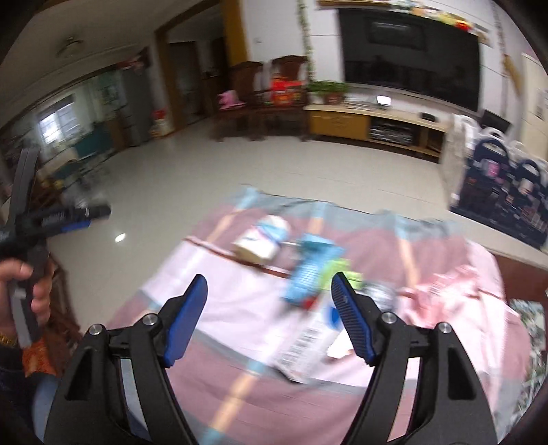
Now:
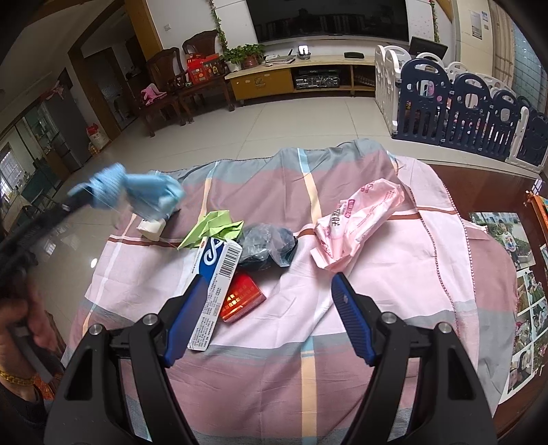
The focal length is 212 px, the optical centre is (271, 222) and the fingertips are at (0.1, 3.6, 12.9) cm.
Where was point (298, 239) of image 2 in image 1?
[394, 297]
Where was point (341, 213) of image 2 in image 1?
[438, 286]
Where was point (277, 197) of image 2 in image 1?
[382, 256]
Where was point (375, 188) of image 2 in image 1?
[467, 272]
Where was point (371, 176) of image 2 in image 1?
[457, 258]
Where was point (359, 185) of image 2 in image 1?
[447, 263]
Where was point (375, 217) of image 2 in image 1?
[459, 294]
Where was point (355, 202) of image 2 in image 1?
[451, 280]
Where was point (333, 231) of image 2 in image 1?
[432, 300]
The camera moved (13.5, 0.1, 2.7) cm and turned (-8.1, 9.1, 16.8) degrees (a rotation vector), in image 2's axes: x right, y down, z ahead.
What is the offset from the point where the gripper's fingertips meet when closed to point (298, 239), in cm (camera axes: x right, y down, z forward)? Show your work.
Same point in image 1: (394, 297)
Lens distortion: too large to triangulate
Depth ~ 27.9 cm
Right of the camera = (x - centre x) * depth / focal length = (298 - 271) * 27.9 / 212 = 3.6 cm
Down from the camera = (y - centre y) * depth / focal length = (239 - 222) * 27.9 / 212 = 2.2 cm
Offset = (right, down, depth) - fingertips = (3.6, 2.2, 27.9) - (0.1, 3.6, 12.9) = (3.5, -1.4, 15.0) cm
Would the fingertips close on that exact spot? no
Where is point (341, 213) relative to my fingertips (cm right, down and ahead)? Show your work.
Same point in image 1: (438, 286)
Lens distortion: too large to triangulate
Depth ~ 23.7 cm
Right of the camera ~ 8.1 cm
Down from the camera ~ -1.0 cm
Offset = (right, down, depth) - fingertips = (8.1, -1.0, 23.7) - (0.1, 3.6, 12.9) = (8.0, -4.6, 10.8) cm
Would the fingertips close on that exact spot? no
